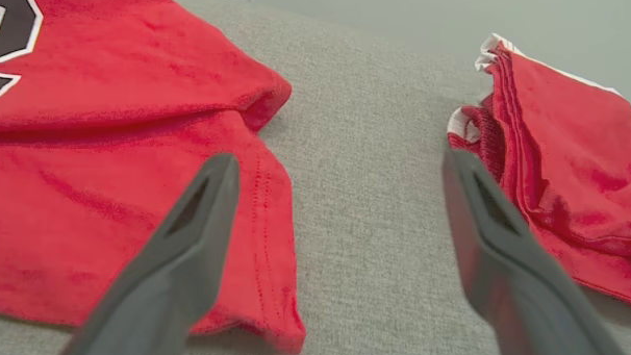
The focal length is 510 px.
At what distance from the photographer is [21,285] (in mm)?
191

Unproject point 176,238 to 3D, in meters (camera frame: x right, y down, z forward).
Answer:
(-0.023, 0.010, 0.086)

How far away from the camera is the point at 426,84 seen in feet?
1.298

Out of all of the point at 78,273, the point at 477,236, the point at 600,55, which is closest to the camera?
the point at 477,236

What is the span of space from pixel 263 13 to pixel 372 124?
0.531 ft

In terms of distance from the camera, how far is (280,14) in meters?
0.427

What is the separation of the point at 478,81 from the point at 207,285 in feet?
1.277

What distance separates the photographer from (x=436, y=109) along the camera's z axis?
0.365m

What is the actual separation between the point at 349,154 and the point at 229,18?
16.7cm

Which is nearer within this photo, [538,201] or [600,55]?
[538,201]

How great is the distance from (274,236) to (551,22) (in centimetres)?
60.1

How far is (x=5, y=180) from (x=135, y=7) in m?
0.112

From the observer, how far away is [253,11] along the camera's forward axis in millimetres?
413

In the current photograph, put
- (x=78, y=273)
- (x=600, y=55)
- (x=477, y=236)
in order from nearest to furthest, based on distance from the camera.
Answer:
(x=477, y=236) < (x=78, y=273) < (x=600, y=55)

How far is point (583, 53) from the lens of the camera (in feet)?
2.284

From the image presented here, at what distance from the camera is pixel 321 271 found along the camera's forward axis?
0.769 feet

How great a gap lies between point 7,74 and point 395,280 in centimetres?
20.2

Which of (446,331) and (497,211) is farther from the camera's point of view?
(446,331)

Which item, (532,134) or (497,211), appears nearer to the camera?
(497,211)

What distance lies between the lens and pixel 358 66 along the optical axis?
38.3cm

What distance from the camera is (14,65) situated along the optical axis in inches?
9.22

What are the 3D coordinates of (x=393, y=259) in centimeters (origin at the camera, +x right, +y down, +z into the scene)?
(3.7, 3.9, 25.0)

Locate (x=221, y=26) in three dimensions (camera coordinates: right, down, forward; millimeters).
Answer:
(-70, -112, 372)
